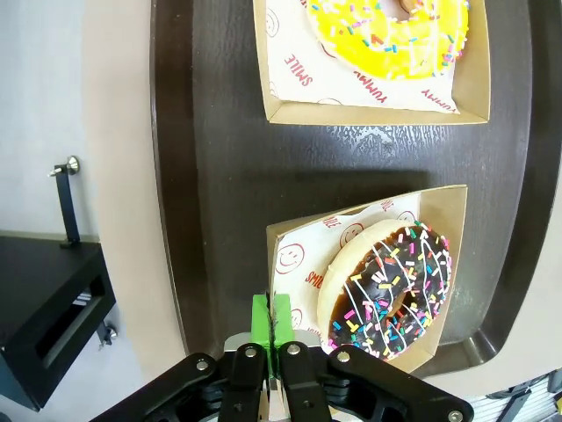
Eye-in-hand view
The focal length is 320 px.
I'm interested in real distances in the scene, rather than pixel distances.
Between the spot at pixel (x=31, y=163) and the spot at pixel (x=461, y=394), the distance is 1.550 m.
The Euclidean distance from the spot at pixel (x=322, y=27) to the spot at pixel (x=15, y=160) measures 1.508 m.
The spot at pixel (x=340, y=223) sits 0.166 m from the camera.
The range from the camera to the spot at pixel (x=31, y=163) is 1.050 m.
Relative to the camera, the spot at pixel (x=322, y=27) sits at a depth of 0.143 m.
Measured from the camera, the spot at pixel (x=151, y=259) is 0.229 m away.
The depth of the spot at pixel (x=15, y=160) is 1.045 m.
